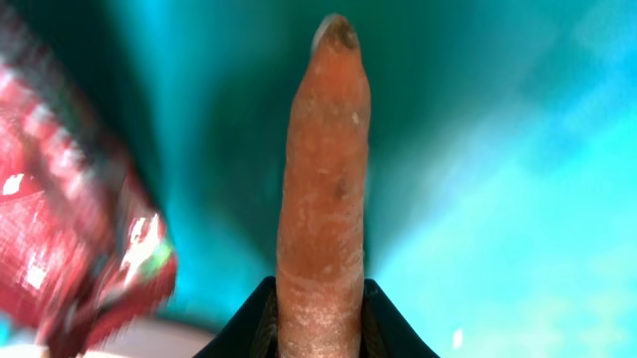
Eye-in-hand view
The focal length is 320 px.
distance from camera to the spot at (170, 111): 82 millimetres
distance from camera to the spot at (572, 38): 62 millimetres
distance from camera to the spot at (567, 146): 73 millimetres
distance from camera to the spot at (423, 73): 69 millimetres
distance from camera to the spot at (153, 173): 93 millimetres
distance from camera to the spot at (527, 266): 93 millimetres
